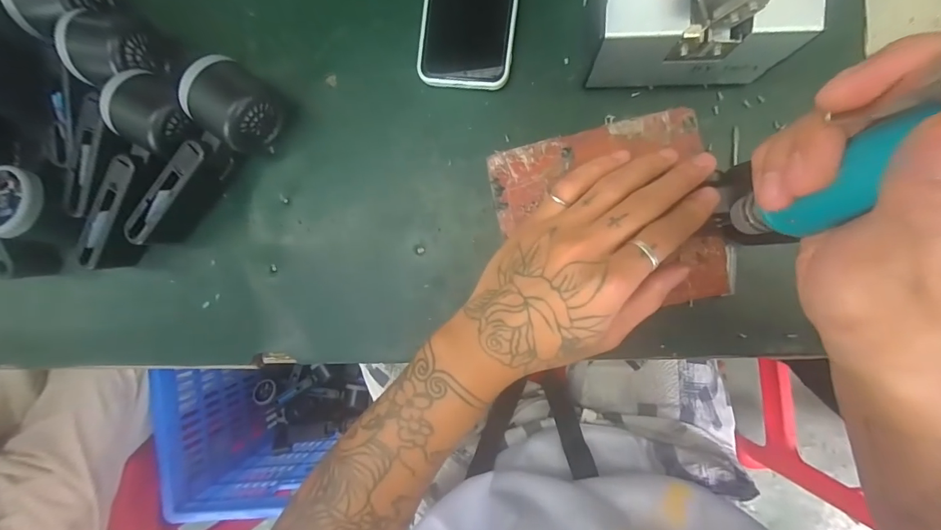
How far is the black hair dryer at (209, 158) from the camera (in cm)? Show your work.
Edges: (228, 56), (157, 243)
Physical size ≈ 16.1 cm
Apparent size = √((228 − 157)² + (243 − 56)²) = 200 px
Focal length ≈ 410 px
Depth = focal length × physical size ÷ apparent size = 410 × 16.1 ÷ 200 = 33.0 cm
